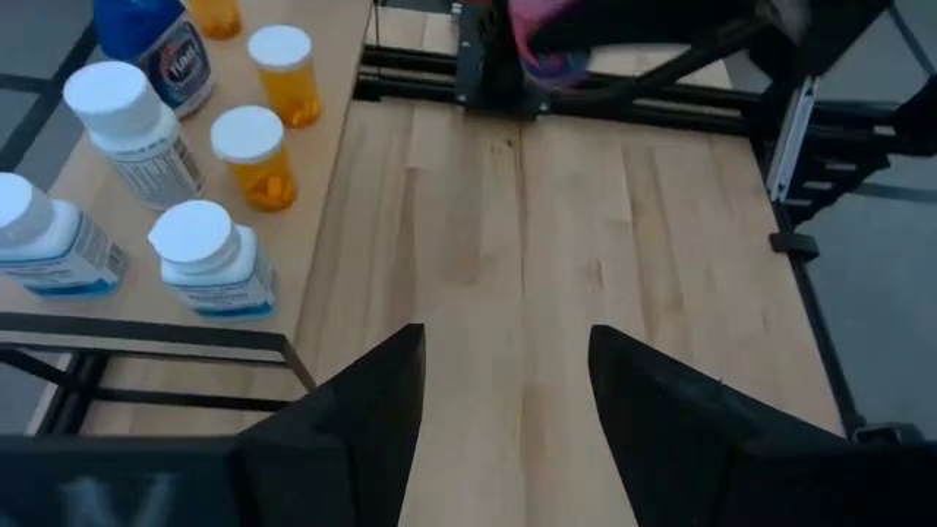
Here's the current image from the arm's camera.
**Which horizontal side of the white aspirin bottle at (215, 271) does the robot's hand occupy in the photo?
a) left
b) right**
b

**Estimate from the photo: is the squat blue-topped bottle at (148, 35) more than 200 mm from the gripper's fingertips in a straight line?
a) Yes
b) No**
a

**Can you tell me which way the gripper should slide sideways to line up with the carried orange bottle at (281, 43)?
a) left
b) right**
a

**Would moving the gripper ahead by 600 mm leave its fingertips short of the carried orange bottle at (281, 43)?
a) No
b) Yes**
a

